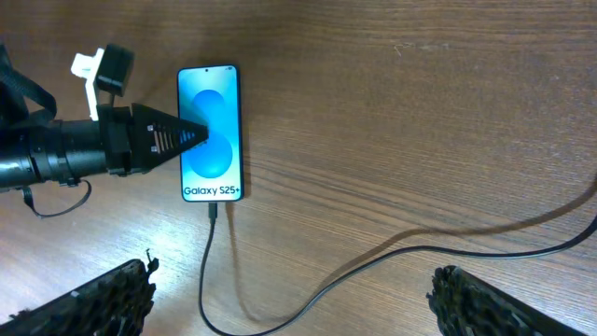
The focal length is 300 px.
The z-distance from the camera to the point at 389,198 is 293 mm.
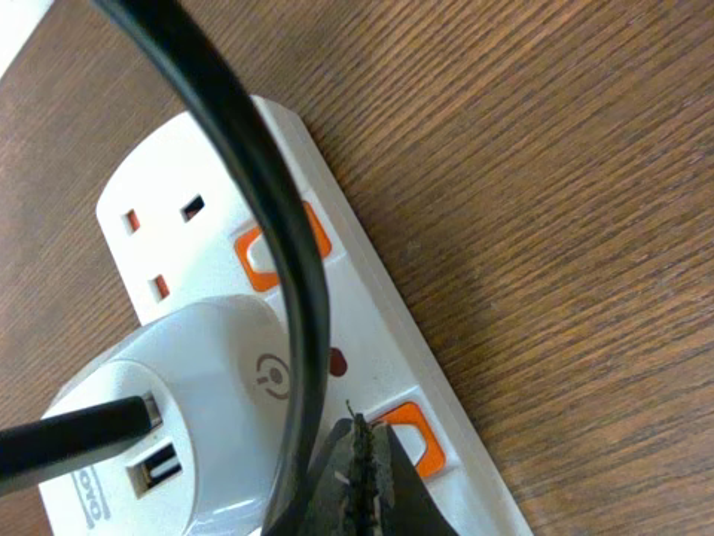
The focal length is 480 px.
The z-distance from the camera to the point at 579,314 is 108 mm.
